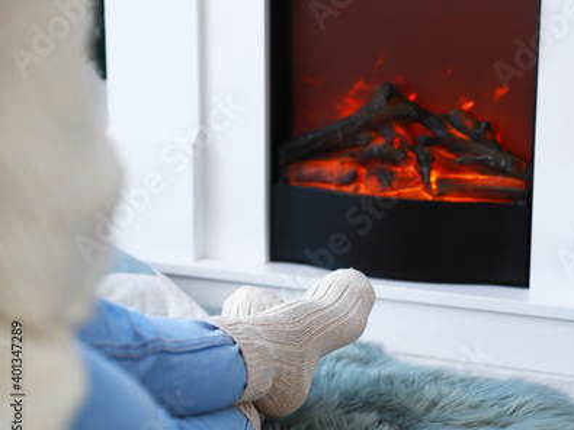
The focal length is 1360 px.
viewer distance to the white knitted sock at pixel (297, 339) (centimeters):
187
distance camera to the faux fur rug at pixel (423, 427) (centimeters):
199
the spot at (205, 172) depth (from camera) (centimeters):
265
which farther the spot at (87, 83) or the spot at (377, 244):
spot at (377, 244)
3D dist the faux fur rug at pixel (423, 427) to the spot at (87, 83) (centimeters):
87
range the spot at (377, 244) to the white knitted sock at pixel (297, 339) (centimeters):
67
